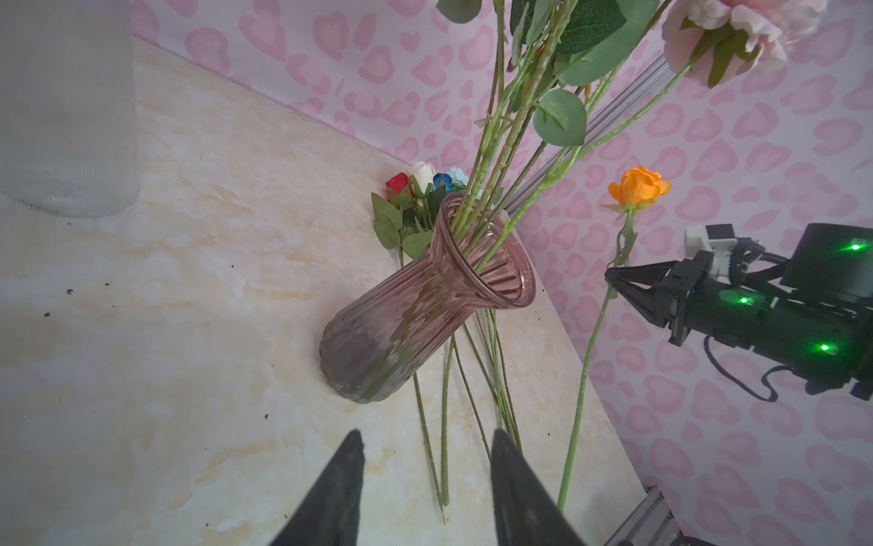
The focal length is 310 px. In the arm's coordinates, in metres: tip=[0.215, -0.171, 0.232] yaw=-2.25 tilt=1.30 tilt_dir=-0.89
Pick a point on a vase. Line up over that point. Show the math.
Vase: pixel (380, 338)
Spot straight below the gripper: (235, 531)
Gap right in the picture ≈ 0.050 m
Gap up in the picture ≈ 0.123 m
Picture right, in the arm's axes = (cos(yaw), sin(yaw)) = (cos(-2.25), sin(-2.25)) = (-0.628, -0.778)
Picture up, in the arm's axes = (-sin(yaw), cos(yaw)) = (0.778, -0.628)
Move = gap right · picture right + gap up · picture up = 0.050 · (-0.628, -0.778) + 0.123 · (0.778, -0.628) = (0.064, -0.116) m
New position = tip + move = (0.215, -0.171) + (0.064, -0.116) = (0.279, -0.287) m
Length of the move = √(0.064² + (-0.116)²) = 0.132 m
Lined up before the move (within 0.02 m)? 0.132 ≥ 0.02, so no
